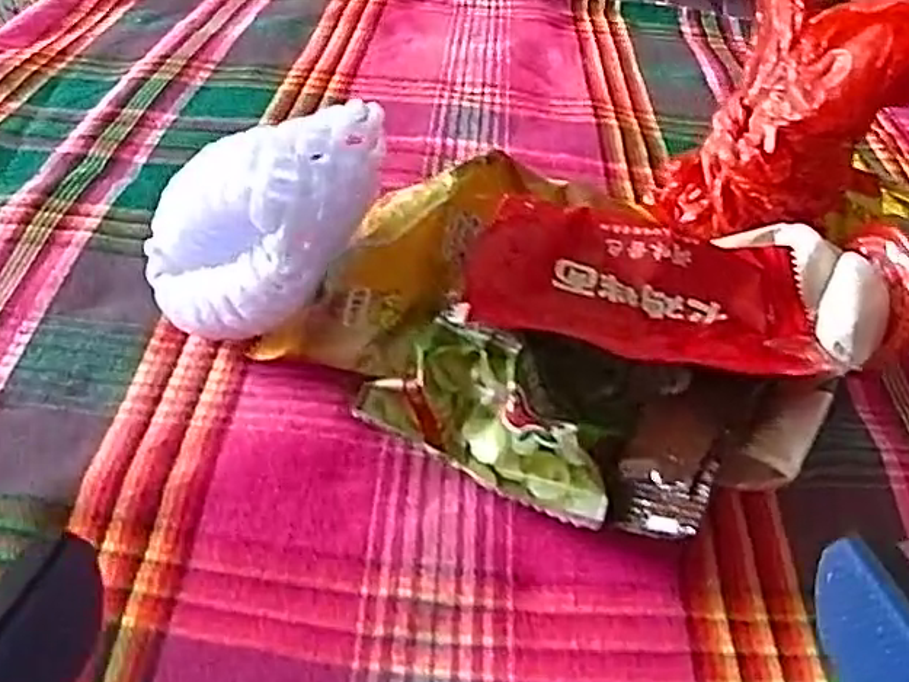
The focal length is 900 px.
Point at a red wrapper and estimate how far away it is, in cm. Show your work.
Position in the image: (615, 282)
Opposite edges: (472, 251), (812, 328)
Size in the image = sqrt((812 - 472)^2 + (328 - 251)^2) = 349 px
Real size ≈ 9.6 cm
Distance = focal length * real size / size in the image = 900 * 9.6 / 349 = 24.8 cm
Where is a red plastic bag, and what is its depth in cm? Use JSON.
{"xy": [826, 66], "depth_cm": 24.3}
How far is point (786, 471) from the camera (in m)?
0.199
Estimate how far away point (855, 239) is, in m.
0.265
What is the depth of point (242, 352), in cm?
24.5
